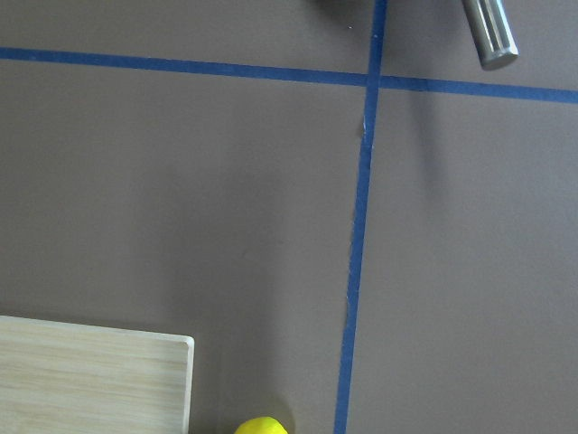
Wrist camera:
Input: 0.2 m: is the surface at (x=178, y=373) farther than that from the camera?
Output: Yes.
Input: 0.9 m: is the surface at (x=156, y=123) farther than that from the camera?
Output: No.
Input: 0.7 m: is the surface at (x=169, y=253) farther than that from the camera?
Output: No.
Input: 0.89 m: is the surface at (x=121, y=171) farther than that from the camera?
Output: No.
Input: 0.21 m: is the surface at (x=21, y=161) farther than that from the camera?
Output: Yes.
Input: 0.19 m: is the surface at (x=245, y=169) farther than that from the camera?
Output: Yes.
